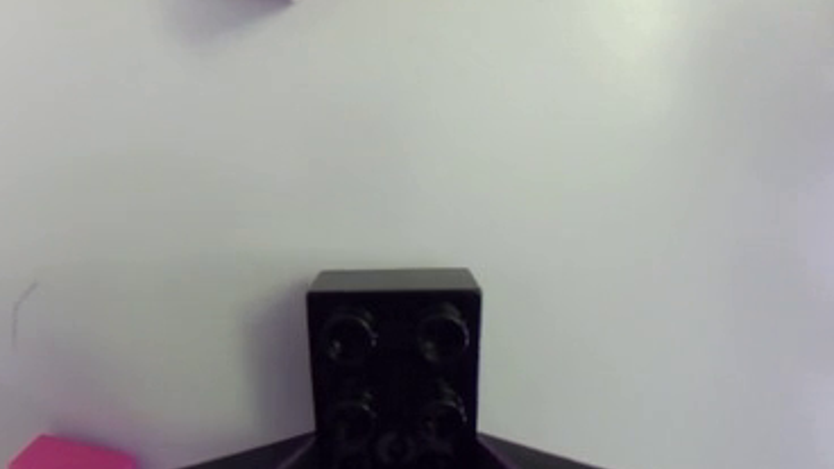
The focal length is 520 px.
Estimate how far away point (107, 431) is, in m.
0.12
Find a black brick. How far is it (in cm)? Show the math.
Position in the image: (397, 381)
Edge pixels: (316, 418), (477, 418)
Apparent size = 477 − 316 = 161 px
True size ≈ 3.2 cm
Distance = focal length × true size / apparent size = 520 × 3.2 / 161 = 10.3 cm
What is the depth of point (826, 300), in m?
0.13
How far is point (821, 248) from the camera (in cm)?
12.2
